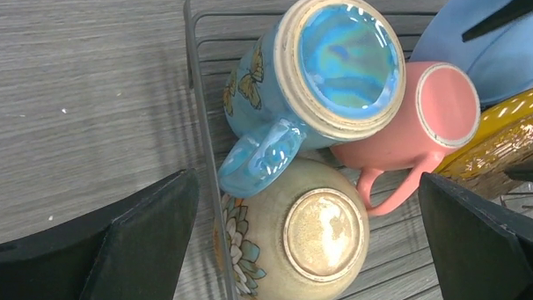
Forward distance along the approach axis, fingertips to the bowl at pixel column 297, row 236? 1.9 centimeters
